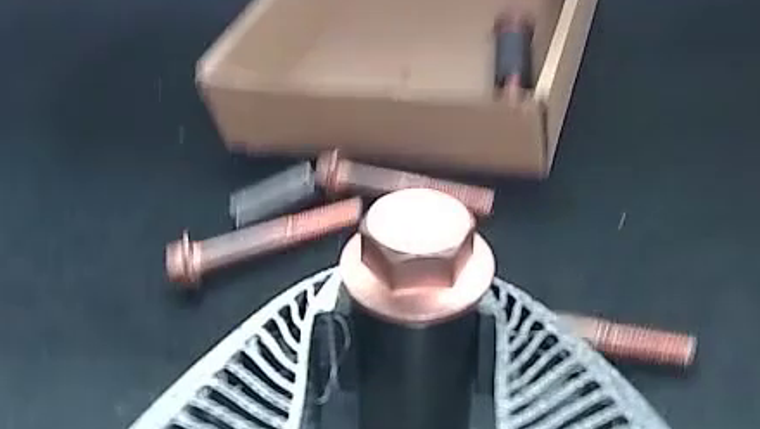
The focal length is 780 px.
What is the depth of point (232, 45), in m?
0.348
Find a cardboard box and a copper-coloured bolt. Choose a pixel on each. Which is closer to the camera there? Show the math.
Cardboard box: pixel (360, 54), depth ≈ 40.0 cm
Copper-coloured bolt: pixel (190, 258), depth ≈ 29.0 cm
Comparison: 29.0 < 40.0
Closer to the camera: copper-coloured bolt
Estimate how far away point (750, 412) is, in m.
0.231
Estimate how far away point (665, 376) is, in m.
0.244
